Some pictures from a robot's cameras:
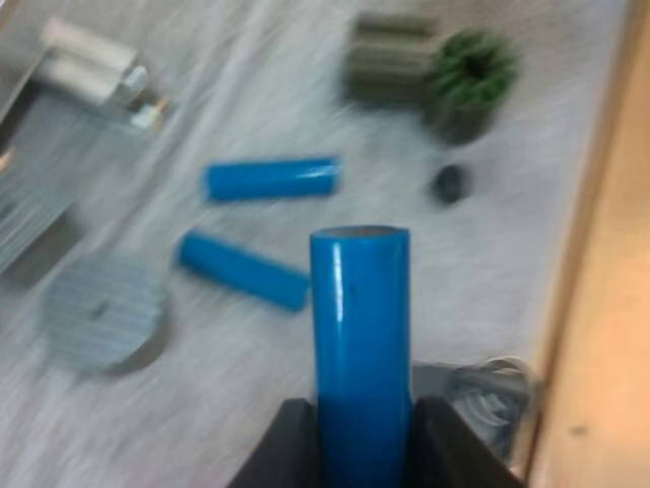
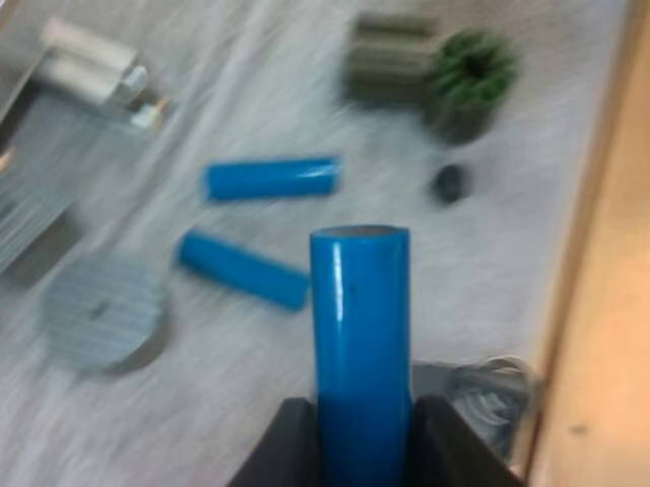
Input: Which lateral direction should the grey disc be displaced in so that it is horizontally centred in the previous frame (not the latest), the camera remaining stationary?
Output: right
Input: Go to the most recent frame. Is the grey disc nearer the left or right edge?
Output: left
